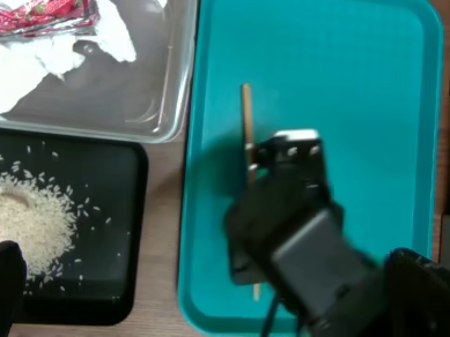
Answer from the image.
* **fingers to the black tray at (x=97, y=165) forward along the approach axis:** 27.8cm
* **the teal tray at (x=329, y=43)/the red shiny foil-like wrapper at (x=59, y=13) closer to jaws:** the red shiny foil-like wrapper
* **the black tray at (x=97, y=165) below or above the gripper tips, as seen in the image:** above
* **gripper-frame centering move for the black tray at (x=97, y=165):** left by 11.8cm, then down by 14.1cm
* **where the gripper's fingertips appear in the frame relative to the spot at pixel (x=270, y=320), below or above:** above
